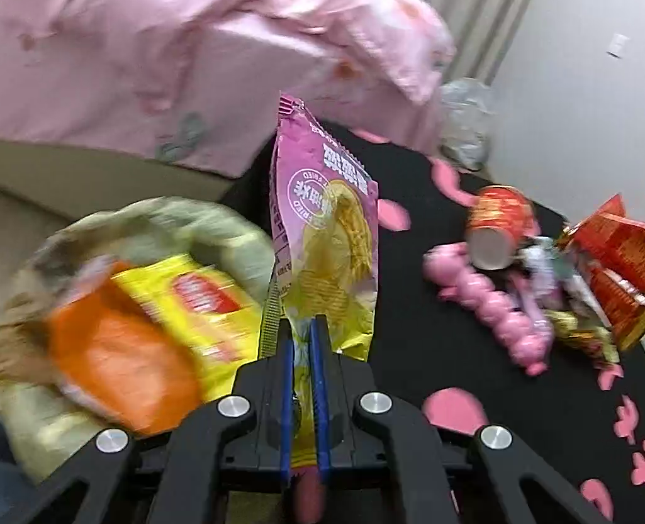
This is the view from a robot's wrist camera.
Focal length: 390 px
**Question:** Is the pink-and-yellow snack packet at (x=326, y=238) nearer to the point the photo was taken from than the gold wrapper at (x=585, y=334)?
A: No
B: Yes
**Answer:** B

**Question:** Is the spot at (x=425, y=246) nearer to the point the photo was taken from than the pale green trash bag at (x=175, y=221)?
A: Yes
B: No
**Answer:** B

**Question:** Is the spot at (x=223, y=116) nearer to the point the photo was taken from than the yellow wrapper at (x=201, y=302)?
A: Yes
B: No
**Answer:** B

**Question:** Is the pink toy at (x=491, y=302) nearer to the point the photo was taken from than the orange wrapper at (x=119, y=358)?
A: No
B: Yes
**Answer:** A

**Question:** Is the spot at (x=321, y=372) nearer to the point the photo was taken from than the spot at (x=273, y=92)?
A: Yes
B: No
**Answer:** A

**Question:** distance camera the spot at (x=100, y=421)
A: 181 millimeters
B: 92 millimeters
C: 129 millimeters
**Answer:** A

**Question:** camera to the spot at (x=14, y=290) distance pls
A: 50 millimeters
B: 99 millimeters
C: 195 millimeters
**Answer:** C

